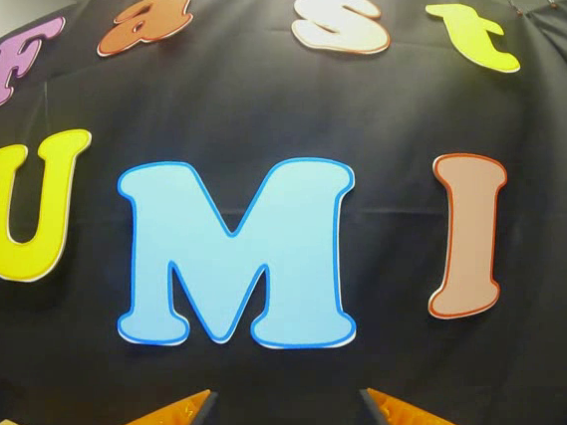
> What's the spatial distance between the spot at pixel [395, 235] and the spot at pixel [158, 369] in mm? No need to be exact.
429
> How far away does the spot at pixel [390, 220] sit from the point where this was shot in mm? No need to be exact.
440
> Given 580 mm, is the spot at pixel [395, 235] nearer the camera than that?
yes
> For this image, determine the depth of the spot at pixel [382, 331]. Give it in mm. No need to be exact.
425
> What's the camera's distance to the spot at pixel [130, 271] in mm? No need to be exact.
420
